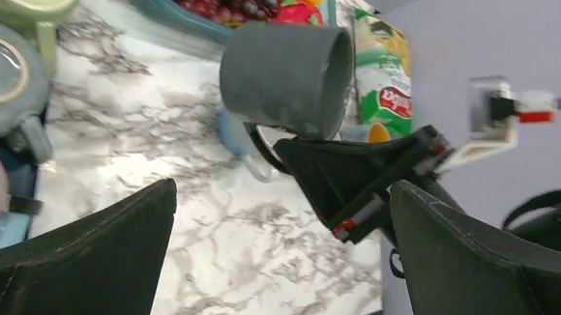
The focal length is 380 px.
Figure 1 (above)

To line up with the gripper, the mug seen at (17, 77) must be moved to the right in this image.
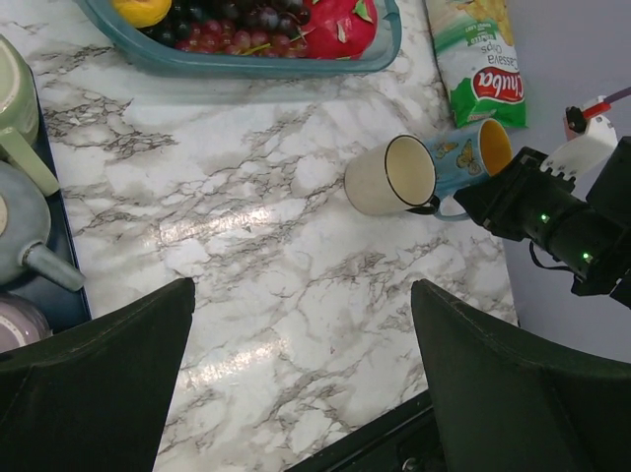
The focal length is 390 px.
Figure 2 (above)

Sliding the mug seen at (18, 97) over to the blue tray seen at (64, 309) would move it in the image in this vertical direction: down.
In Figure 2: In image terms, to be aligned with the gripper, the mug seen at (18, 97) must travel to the right.
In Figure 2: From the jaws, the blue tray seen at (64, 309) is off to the left as seen in the photo.
